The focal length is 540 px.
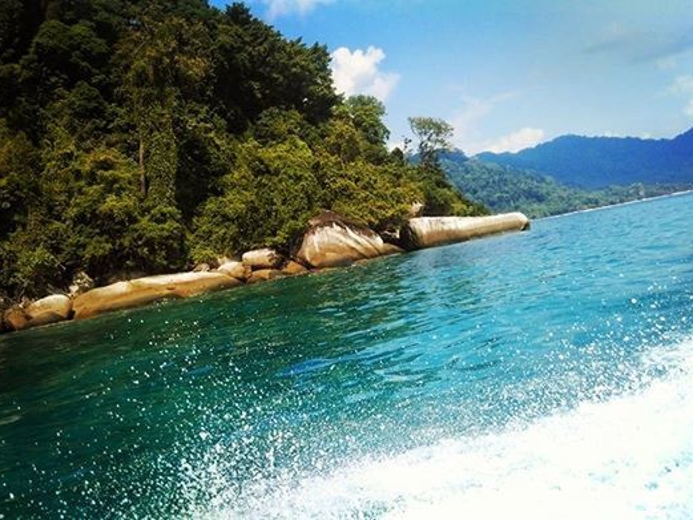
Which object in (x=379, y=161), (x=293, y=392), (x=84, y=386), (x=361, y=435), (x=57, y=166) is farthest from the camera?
(x=379, y=161)

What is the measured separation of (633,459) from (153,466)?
528 cm

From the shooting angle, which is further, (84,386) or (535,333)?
(84,386)

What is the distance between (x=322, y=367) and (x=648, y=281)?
26.5 feet

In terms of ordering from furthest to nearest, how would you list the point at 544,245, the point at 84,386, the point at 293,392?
the point at 544,245, the point at 84,386, the point at 293,392

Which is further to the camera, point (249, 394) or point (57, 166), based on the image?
point (57, 166)

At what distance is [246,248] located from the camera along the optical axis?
118 ft

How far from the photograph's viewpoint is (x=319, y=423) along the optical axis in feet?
23.2

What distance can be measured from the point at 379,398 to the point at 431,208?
4848cm

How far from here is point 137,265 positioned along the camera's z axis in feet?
109

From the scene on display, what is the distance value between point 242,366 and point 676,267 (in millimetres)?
11120

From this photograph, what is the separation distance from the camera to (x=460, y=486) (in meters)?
4.66

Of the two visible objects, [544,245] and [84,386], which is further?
[544,245]

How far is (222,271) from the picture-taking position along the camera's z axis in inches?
1267

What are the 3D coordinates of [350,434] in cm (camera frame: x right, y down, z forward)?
(5, 209, 648)

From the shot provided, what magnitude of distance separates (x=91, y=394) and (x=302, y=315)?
21.7 ft

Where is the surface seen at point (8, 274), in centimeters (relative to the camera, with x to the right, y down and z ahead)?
(-1793, 78, 2948)

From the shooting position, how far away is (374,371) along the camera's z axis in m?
8.87

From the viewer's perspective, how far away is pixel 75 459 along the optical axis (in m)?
7.36

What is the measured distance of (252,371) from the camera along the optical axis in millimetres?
10452

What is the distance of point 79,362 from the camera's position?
14667 mm

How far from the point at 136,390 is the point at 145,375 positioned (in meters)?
1.18

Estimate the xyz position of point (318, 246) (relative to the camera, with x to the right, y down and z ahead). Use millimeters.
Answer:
(-1771, -848, 34750)
